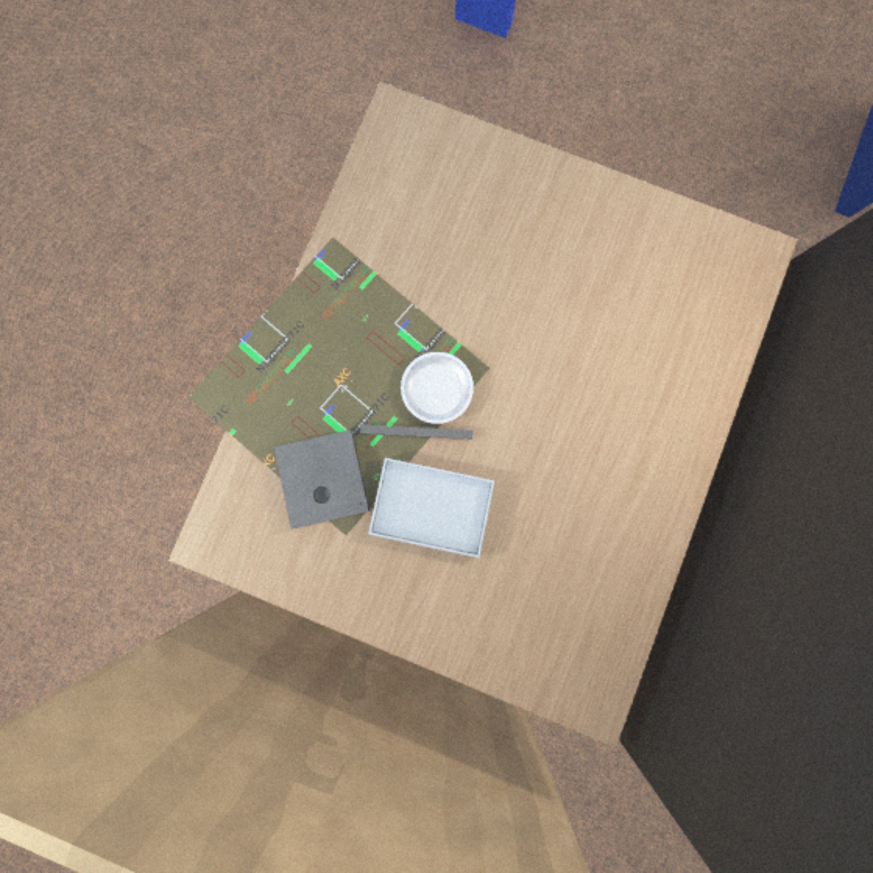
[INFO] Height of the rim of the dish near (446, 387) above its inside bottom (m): 0.015
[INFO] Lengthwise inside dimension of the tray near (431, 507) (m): 0.170
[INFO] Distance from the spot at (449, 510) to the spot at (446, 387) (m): 0.201
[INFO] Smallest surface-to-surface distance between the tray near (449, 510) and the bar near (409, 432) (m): 0.038
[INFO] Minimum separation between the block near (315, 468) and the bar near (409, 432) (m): 0.012
